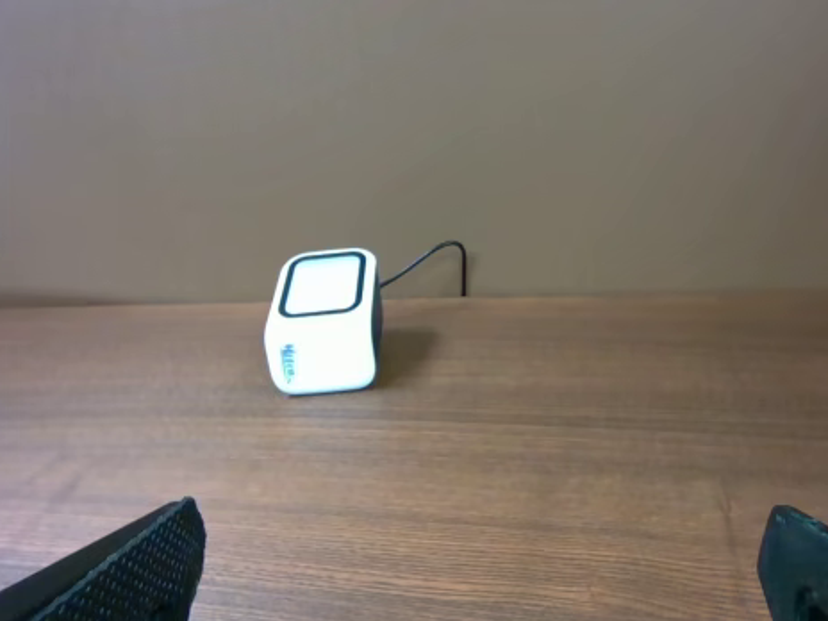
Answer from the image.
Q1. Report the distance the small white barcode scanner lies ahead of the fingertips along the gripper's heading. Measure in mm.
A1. 355

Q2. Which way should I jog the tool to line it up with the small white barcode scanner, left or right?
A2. left

